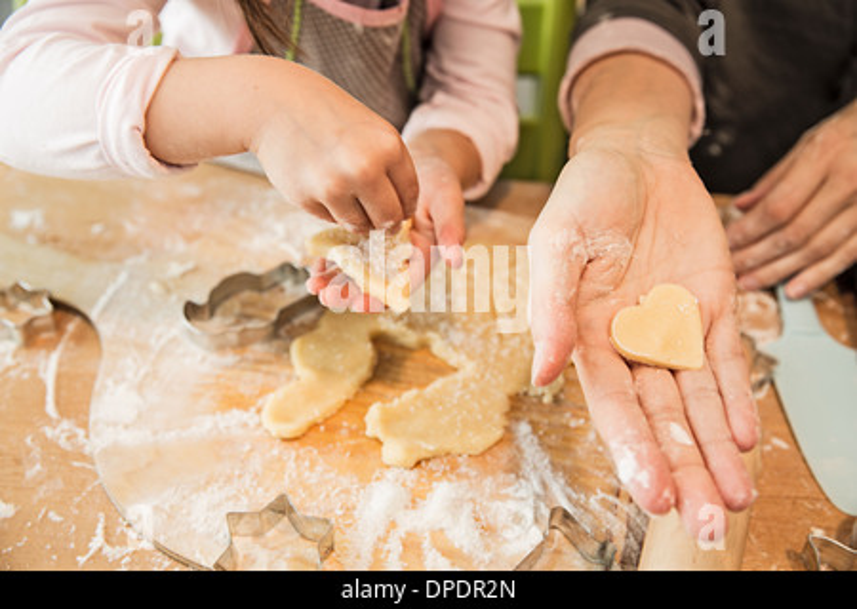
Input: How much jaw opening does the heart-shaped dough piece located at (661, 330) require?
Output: 1.7 inches.
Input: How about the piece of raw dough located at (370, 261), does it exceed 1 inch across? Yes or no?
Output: Yes.
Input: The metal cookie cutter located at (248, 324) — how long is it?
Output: 2.9 inches.
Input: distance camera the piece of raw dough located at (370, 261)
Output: 20.6 inches.
